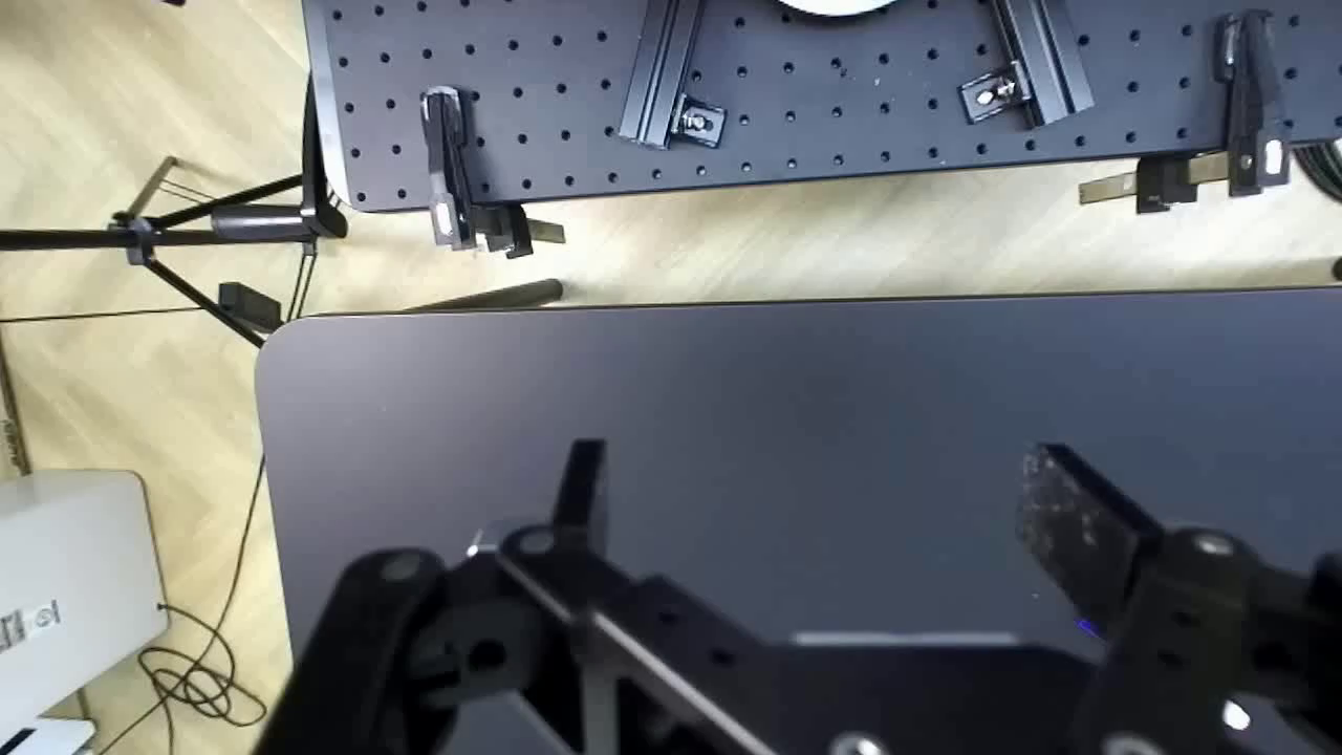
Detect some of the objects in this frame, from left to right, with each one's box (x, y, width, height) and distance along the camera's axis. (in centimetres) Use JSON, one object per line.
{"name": "black tripod", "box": [0, 79, 562, 269], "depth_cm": 137.4}
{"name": "white box", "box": [0, 471, 168, 269], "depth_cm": 159.5}
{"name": "black cable", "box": [98, 245, 219, 510], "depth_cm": 180.6}
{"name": "black metal bracket", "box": [299, 77, 49, 161], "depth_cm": 134.4}
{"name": "black perforated metal board", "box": [304, 0, 1038, 211], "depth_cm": 50.0}
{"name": "black clamp", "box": [420, 86, 145, 172], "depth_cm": 51.9}
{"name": "black metal bracket", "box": [420, 86, 55, 164], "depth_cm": 51.1}
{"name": "black metal bracket", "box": [619, 0, 108, 149], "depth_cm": 49.8}
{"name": "black metal bracket", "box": [959, 0, 136, 128], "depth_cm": 46.6}
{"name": "black clamp", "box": [1080, 10, 210, 204], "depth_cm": 46.3}
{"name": "black metal bracket", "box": [1215, 9, 75, 188], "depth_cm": 45.9}

